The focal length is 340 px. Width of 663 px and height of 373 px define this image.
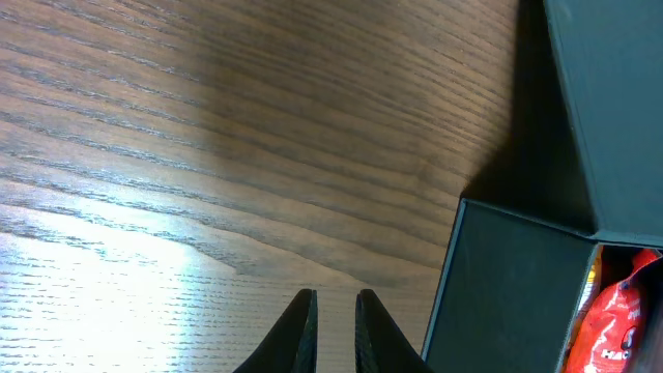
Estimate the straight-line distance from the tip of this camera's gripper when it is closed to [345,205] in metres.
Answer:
0.095

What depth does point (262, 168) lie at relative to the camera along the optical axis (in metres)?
0.167

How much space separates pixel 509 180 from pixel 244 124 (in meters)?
0.176

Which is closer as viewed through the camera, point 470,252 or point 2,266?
point 2,266

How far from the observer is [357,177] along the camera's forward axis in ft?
0.612

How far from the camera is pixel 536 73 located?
0.218 metres

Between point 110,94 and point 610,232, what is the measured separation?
8.62 inches

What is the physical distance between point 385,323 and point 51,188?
0.147 meters

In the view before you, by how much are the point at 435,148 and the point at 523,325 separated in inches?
4.11

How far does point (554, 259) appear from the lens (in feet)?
0.517

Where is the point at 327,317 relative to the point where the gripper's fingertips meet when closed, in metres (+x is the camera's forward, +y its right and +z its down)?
(0.102, -0.003, 0.043)

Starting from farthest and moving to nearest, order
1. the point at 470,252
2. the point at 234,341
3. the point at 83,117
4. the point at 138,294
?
the point at 470,252 → the point at 234,341 → the point at 138,294 → the point at 83,117

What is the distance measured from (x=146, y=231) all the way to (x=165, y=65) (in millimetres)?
75

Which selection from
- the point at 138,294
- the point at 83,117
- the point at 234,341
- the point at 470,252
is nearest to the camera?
the point at 83,117

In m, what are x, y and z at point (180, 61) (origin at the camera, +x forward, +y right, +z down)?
(0.146, -0.067, -0.055)

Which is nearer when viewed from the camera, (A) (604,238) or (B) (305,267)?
(A) (604,238)

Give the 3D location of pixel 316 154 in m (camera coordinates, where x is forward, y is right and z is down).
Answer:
(0.176, -0.009, -0.017)

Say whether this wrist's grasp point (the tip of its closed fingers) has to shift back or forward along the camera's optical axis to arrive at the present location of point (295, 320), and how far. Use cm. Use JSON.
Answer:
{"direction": "back", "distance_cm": 2.2}

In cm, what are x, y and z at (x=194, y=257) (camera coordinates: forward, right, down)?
(16.4, -6.8, 3.4)

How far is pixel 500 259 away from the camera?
18.5 centimetres

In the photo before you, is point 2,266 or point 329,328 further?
point 329,328

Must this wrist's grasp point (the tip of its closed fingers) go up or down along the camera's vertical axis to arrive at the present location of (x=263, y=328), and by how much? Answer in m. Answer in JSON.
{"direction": "down", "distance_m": 0.044}

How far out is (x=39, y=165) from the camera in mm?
135

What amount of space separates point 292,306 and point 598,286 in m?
0.230

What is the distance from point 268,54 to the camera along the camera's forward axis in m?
0.158

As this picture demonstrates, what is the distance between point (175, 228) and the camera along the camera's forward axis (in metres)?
0.158

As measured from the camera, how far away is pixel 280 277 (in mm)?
182
